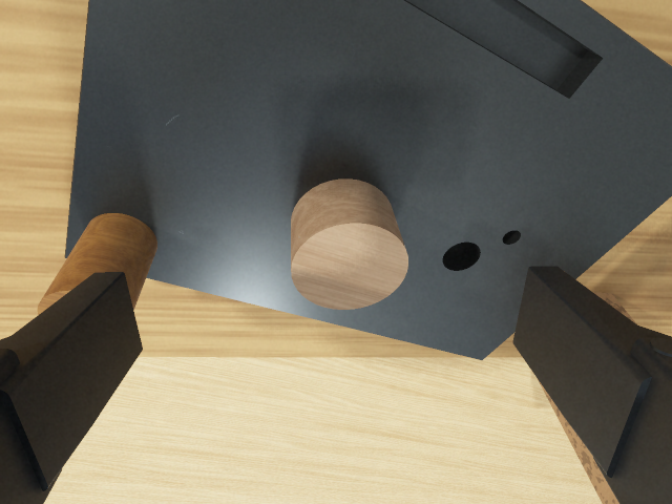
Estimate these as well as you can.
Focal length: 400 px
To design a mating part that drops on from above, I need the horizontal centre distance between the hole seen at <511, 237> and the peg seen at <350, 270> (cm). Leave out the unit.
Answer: 7.5
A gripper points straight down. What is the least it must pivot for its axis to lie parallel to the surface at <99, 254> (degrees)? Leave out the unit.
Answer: 0
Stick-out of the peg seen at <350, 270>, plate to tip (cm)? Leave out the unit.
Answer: 2.7
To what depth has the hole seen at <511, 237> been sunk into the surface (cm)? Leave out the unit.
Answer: 0.6
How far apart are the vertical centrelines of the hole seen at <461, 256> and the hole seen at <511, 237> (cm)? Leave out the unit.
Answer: 2.3
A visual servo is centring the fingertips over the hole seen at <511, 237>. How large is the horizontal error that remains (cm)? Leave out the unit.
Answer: 9.0
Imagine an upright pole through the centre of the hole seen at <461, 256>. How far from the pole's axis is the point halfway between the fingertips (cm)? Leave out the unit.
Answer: 7.6
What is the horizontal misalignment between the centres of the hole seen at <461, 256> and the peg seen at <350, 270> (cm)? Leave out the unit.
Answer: 5.8
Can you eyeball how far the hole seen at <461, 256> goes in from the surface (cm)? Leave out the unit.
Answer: 1.0
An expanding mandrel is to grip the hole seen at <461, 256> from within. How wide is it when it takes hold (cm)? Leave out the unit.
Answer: 1.7
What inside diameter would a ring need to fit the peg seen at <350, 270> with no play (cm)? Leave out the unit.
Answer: 4.2
